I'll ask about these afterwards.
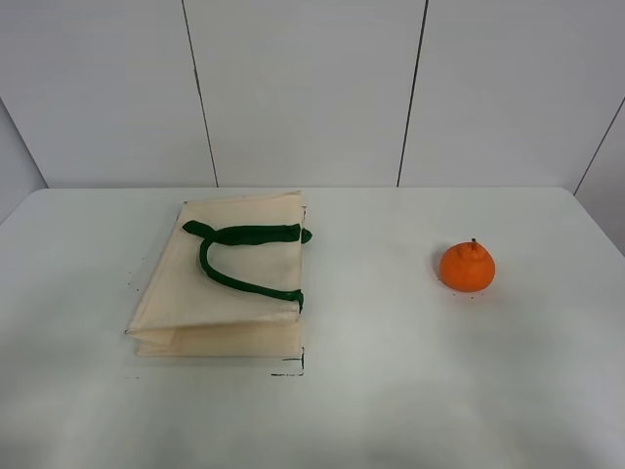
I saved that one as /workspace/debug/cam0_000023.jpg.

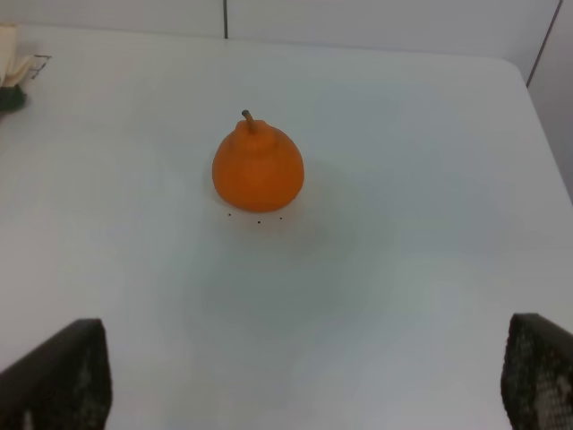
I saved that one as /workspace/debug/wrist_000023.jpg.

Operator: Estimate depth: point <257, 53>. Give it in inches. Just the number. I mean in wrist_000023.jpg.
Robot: 26.9
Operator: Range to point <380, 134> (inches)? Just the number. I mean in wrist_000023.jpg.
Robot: 23.1
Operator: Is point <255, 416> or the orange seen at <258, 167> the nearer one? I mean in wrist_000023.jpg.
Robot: point <255, 416>
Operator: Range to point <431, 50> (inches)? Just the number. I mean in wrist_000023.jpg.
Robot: 28.1
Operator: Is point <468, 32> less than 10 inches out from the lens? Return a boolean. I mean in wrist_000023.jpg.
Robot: false
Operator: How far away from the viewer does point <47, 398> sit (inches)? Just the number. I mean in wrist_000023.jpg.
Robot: 3.4
